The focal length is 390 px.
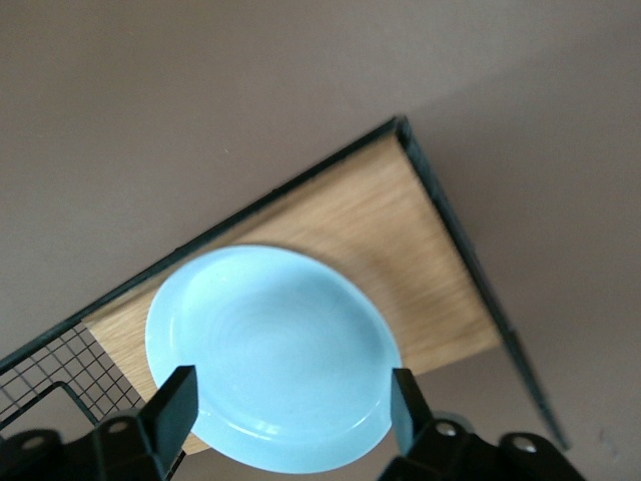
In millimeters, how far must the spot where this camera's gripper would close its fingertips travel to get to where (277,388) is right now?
140

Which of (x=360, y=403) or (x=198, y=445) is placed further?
(x=198, y=445)

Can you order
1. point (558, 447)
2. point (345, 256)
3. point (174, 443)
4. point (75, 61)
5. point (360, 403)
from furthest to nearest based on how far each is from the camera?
point (558, 447) → point (75, 61) → point (360, 403) → point (345, 256) → point (174, 443)

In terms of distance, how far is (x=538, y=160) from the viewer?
35.4 cm

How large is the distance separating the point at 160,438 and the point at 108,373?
0.498m

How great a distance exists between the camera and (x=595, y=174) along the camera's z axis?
348 millimetres

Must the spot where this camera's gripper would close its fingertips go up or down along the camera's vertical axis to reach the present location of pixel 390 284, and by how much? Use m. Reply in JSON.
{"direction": "up", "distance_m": 0.033}

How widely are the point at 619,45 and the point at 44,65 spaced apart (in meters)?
0.551

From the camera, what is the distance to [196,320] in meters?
0.281

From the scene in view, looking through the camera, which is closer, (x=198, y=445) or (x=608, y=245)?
(x=198, y=445)

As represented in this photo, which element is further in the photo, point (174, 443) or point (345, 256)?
point (345, 256)

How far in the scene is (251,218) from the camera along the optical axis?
25.2 cm

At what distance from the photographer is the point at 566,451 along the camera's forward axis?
44.7 cm

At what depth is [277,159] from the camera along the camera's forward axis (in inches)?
15.71

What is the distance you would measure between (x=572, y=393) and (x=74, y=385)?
26.45 inches

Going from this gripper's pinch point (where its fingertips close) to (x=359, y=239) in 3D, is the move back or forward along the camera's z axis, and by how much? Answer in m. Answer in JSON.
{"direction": "forward", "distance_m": 0.079}

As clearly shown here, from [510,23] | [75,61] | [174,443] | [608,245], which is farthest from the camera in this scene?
[75,61]

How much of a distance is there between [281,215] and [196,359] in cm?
13.5

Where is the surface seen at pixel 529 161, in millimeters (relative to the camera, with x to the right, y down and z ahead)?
(190, -74, 355)

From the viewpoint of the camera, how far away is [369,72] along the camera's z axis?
0.356 meters

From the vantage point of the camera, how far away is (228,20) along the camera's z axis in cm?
36.4

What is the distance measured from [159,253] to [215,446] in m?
0.247

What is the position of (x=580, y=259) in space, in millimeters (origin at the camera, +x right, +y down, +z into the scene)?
(251, 17, 374)

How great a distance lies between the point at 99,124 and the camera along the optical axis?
0.423 m

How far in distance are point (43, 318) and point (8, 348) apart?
9.7cm

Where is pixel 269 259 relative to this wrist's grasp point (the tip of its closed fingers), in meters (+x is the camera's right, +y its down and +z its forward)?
(-0.024, -0.049, 0.092)

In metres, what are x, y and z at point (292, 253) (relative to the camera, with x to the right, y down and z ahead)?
(-0.019, 0.007, 0.252)
